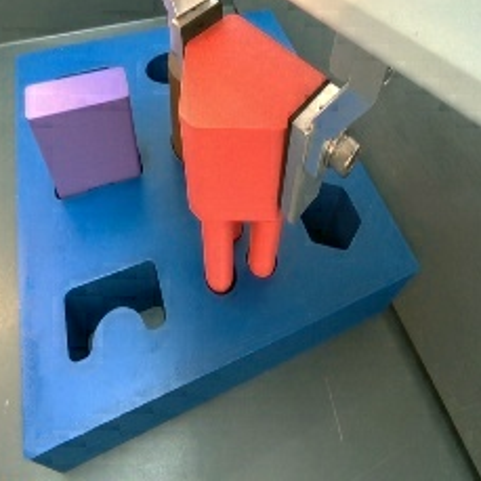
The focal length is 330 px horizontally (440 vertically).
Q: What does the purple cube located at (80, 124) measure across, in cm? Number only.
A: 5.0
